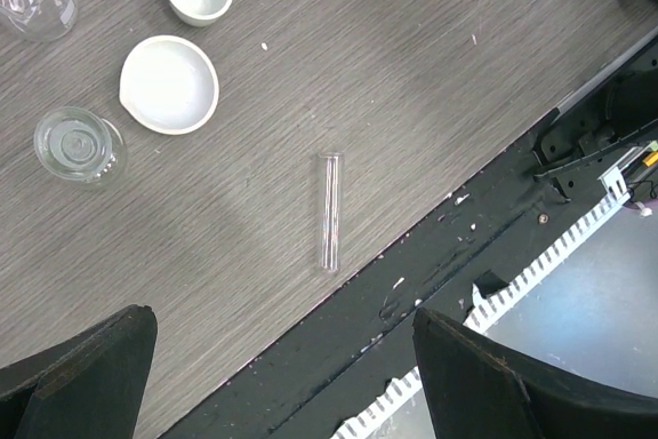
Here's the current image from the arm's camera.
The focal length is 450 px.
L/R of the white dish @ 169,82 w.r.t. gripper - Left.
the white dish @ 169,82 depth along approach from the fingertips - 8 inches.
